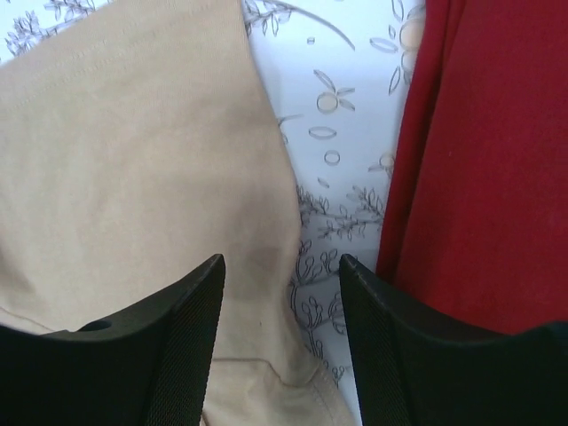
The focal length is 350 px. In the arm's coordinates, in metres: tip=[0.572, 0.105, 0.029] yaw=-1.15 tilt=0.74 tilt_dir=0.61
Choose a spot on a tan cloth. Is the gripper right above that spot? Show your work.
Tan cloth: pixel (145, 166)
Going straight down, the gripper lands at: (285, 255)
Error right in the picture ~ -0.068 m
Error up in the picture ~ 0.040 m
Picture right, in the arm's axes = (cos(yaw), sin(yaw)) = (cos(-1.15), sin(-1.15)) = (0.408, -0.913)
Picture up, in the arm's axes = (-sin(yaw), cos(yaw)) = (0.913, 0.408)
Move = error right * picture right + error up * picture up = -0.068 * (0.408, -0.913) + 0.040 * (0.913, 0.408) = (0.009, 0.078) m
New position = tip + move = (0.572, 0.105) + (0.009, 0.078) = (0.581, 0.183) m
Length of the move = sqrt(0.009**2 + 0.078**2) = 0.079 m
Lined up (within 0.02 m)? 0.079 >= 0.02, so no
